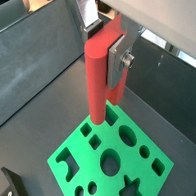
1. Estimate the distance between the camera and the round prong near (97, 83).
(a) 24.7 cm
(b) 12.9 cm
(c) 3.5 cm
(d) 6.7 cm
b
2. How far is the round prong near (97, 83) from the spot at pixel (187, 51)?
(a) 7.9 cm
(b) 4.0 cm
a
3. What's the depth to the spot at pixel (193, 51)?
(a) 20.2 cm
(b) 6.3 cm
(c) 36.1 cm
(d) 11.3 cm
b
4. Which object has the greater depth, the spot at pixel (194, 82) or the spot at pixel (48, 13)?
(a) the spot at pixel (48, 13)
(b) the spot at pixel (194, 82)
a
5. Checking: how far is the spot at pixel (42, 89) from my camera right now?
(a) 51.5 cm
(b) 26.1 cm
a
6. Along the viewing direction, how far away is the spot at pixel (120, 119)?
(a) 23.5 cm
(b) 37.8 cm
b
